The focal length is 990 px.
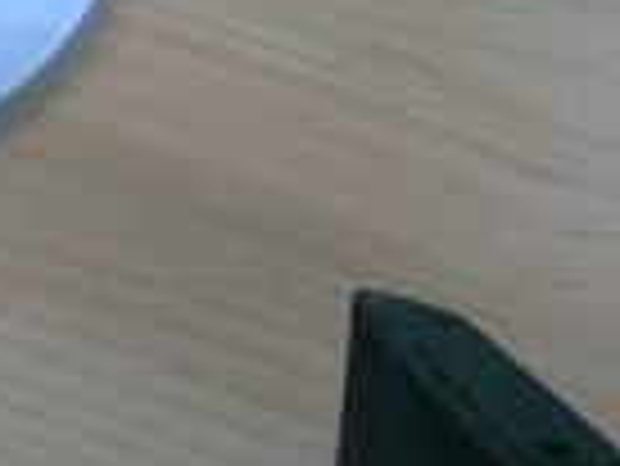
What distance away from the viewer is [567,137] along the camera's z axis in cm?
26.2

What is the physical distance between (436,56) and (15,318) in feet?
0.444

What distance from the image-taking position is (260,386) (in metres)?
0.197

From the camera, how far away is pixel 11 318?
194mm

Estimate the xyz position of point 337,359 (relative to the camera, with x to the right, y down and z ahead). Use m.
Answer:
(0.005, 0.026, 0.205)

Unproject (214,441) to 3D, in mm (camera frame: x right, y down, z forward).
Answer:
(-18, 40, 187)

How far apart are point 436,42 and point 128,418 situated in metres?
0.141

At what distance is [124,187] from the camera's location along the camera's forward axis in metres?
0.223

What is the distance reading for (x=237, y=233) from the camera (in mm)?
222

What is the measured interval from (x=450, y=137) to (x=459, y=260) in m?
0.038

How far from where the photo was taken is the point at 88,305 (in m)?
0.201

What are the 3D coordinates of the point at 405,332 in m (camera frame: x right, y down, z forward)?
(0.008, 0.009, 0.094)

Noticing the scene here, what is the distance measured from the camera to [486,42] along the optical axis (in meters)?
0.281

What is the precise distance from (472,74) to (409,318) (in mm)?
184

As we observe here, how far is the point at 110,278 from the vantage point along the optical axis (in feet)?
0.676

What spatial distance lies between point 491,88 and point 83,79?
0.103 metres

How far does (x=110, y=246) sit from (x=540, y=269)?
0.094m

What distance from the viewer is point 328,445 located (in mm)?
192
